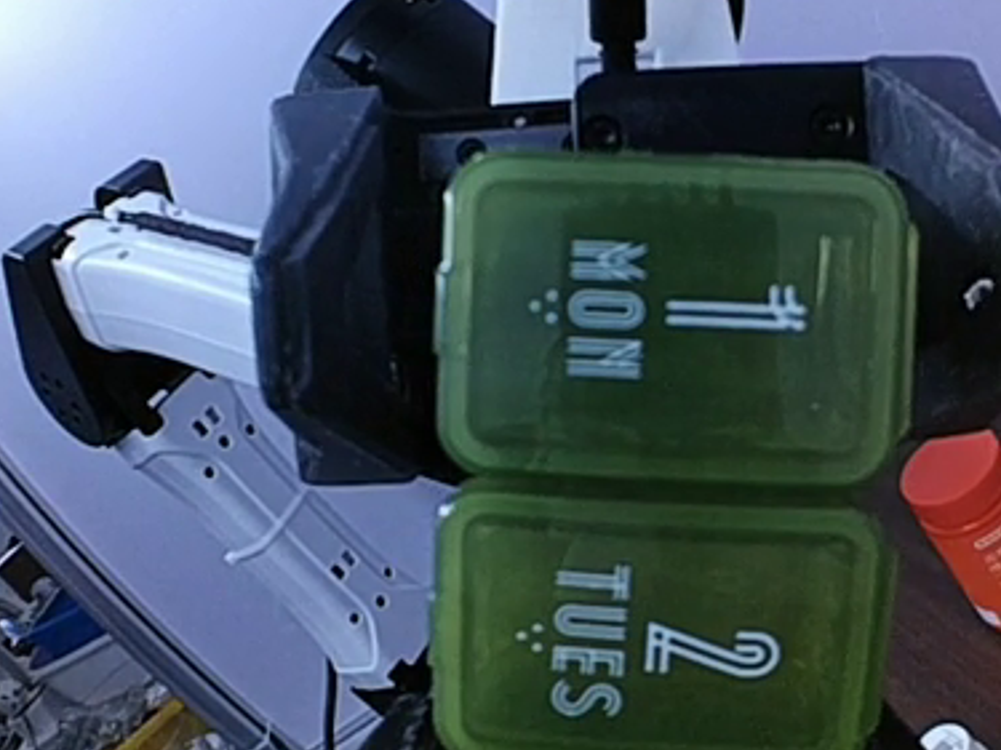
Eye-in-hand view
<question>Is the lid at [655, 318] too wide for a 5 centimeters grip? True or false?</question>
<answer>False</answer>
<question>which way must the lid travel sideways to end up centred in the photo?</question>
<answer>Left</answer>
